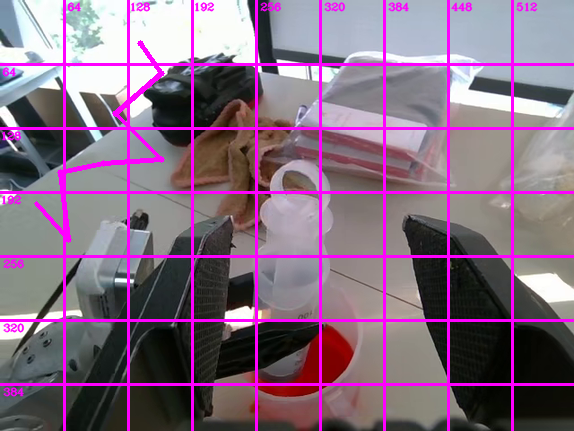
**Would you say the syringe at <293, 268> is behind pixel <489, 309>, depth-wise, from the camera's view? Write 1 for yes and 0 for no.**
1

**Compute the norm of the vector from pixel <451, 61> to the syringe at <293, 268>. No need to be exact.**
23 inches

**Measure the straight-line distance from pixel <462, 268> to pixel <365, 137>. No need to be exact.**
16 inches

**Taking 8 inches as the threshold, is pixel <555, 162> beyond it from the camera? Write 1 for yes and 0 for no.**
1

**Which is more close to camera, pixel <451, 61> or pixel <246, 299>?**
pixel <246, 299>

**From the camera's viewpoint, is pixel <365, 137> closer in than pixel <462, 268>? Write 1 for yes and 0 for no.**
0

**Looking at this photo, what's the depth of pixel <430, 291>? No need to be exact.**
3 inches

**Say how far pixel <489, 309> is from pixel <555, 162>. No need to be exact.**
16 inches

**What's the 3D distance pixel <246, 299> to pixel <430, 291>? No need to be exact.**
6 inches

